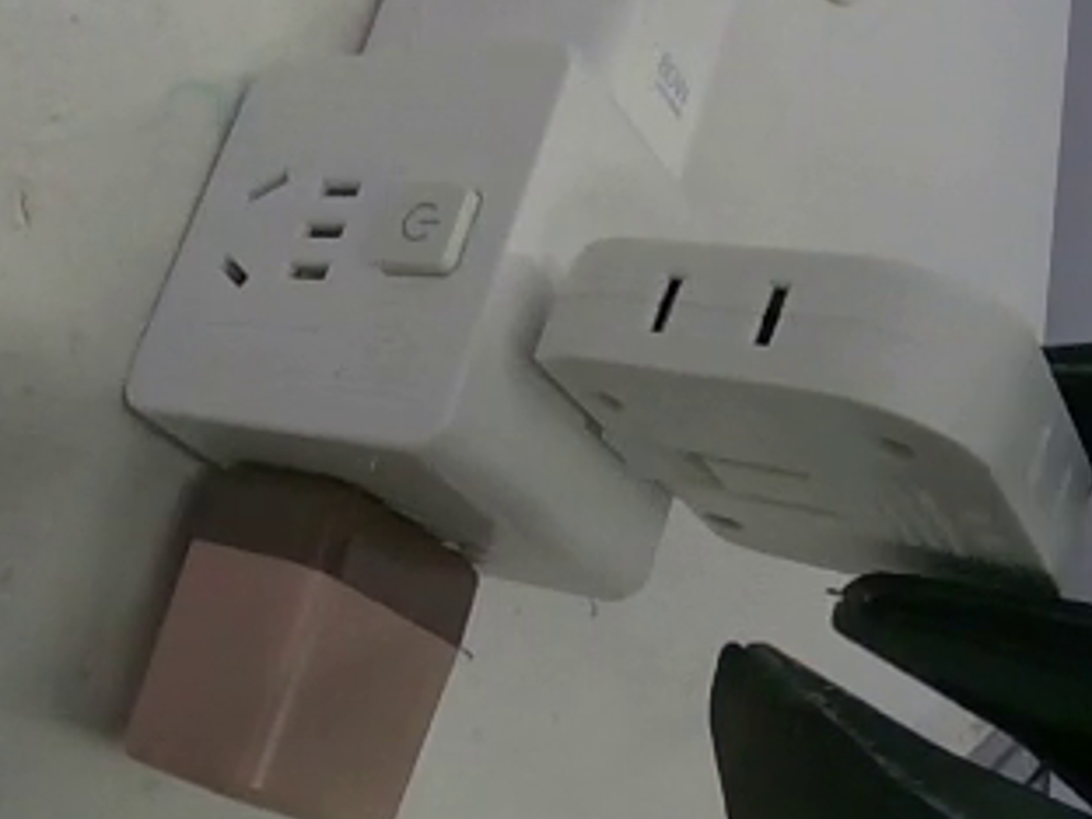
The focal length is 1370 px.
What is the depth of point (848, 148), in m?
0.419
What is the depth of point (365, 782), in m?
0.198
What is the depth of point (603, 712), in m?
0.325
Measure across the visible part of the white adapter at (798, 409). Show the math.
True size ~ 5.7 cm
Endpoints: (572, 392), (1071, 431)
Size in pixels = sqrt((1071 - 572)**2 + (431 - 392)**2) = 501 px
